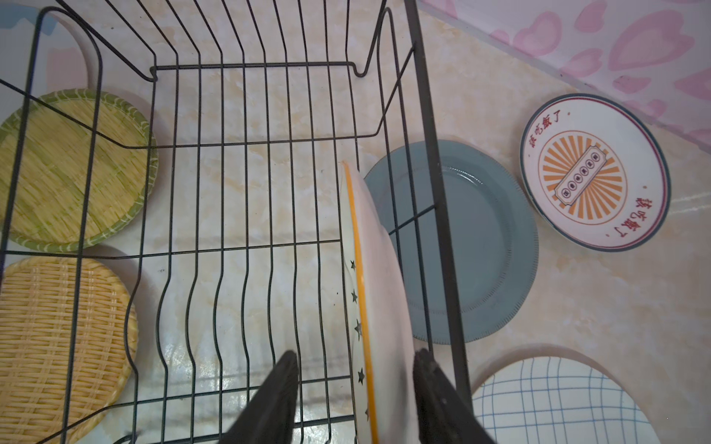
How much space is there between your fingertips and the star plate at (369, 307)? Around 0.029 m to the star plate at (369, 307).
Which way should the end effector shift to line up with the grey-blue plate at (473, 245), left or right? Right, no doubt.
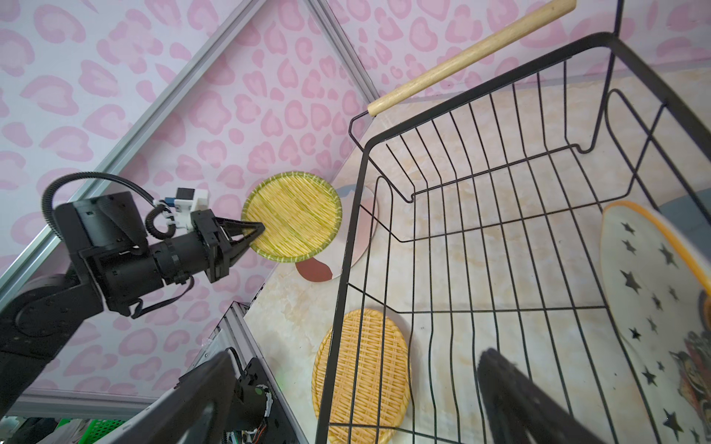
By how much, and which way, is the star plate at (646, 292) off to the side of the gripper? Estimate: 0.235 m to the right.
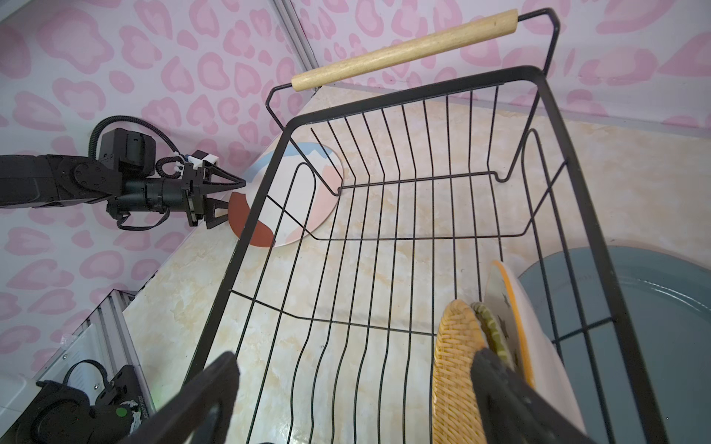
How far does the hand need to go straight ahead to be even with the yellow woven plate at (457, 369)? The yellow woven plate at (457, 369): 0.056 m.
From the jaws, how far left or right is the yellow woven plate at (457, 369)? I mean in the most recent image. It comes to 0.078 m to the right.
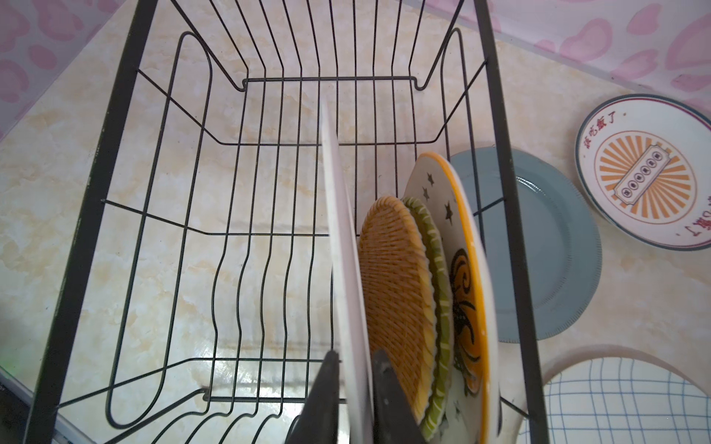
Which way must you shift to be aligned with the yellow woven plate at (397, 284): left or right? Should be right.
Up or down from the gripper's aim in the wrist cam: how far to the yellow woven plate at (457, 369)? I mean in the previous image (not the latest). 0.085 m down relative to the gripper axis.
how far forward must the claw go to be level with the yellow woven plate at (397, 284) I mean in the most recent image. Around 0.077 m to go.
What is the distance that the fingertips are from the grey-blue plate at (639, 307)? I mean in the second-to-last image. roughly 0.328 m
